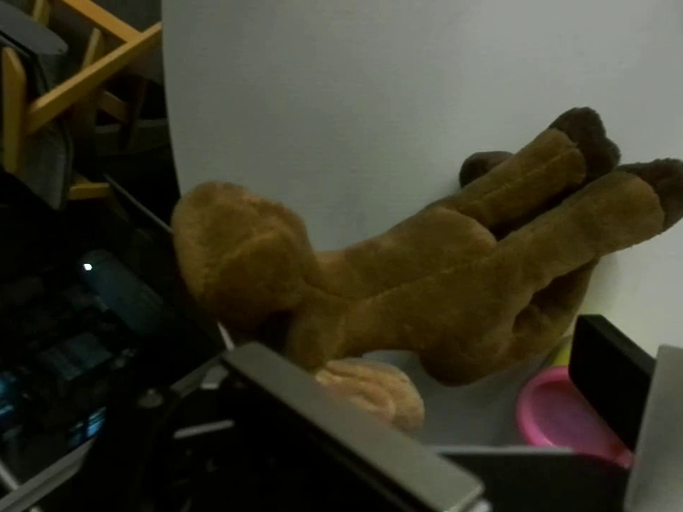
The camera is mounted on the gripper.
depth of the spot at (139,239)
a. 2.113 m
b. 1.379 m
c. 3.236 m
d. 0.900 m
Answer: a.
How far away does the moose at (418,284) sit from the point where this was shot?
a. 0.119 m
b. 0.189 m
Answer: b.
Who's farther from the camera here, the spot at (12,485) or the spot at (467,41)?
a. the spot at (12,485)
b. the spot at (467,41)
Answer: a.
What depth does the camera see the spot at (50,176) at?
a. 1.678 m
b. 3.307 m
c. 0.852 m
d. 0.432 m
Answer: a.
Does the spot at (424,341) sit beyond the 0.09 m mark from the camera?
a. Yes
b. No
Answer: a.
